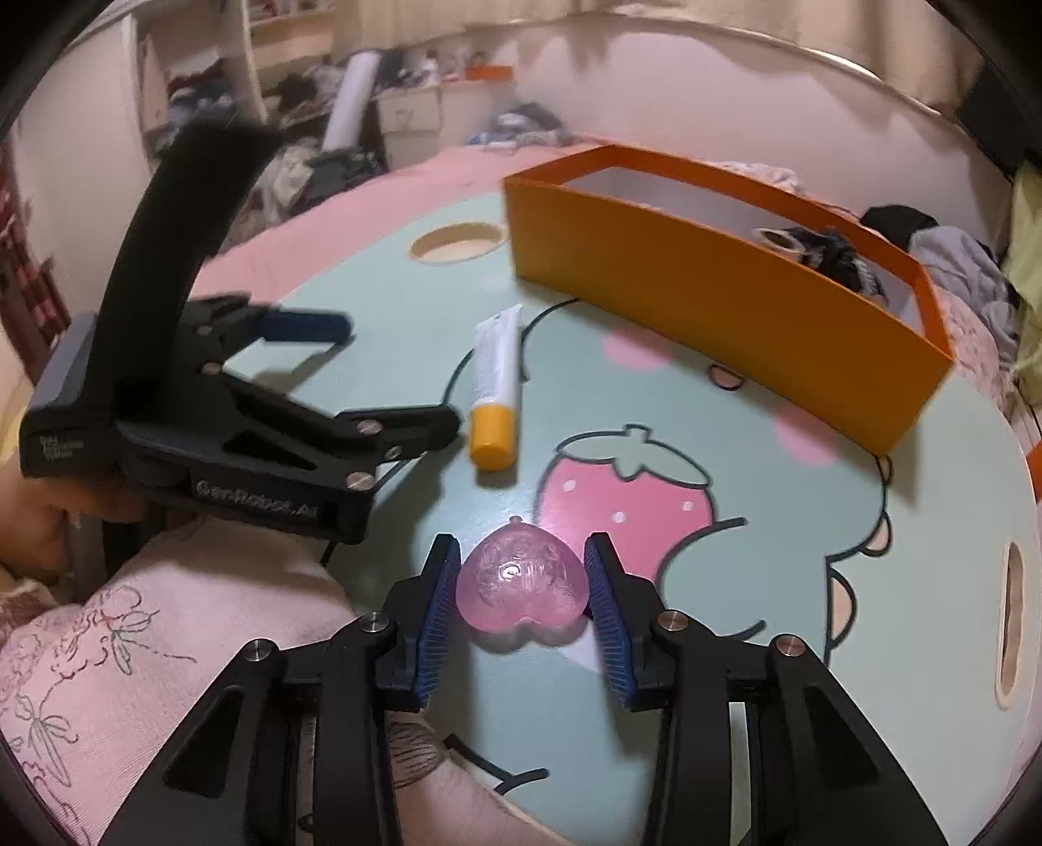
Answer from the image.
Planning a pinch grasp: is the tube seen at (497, 347) narrower than the 30 mm finger gap? Yes.
Camera-to-orange box seen at (682, 269) range? About 157 mm.
